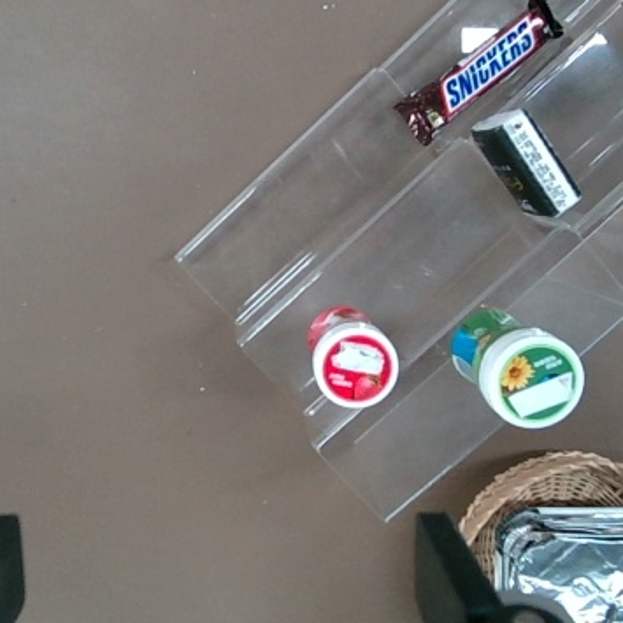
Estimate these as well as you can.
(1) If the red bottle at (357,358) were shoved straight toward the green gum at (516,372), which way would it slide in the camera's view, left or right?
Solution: Right.
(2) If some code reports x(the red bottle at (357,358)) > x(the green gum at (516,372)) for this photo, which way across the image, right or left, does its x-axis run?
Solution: Left.
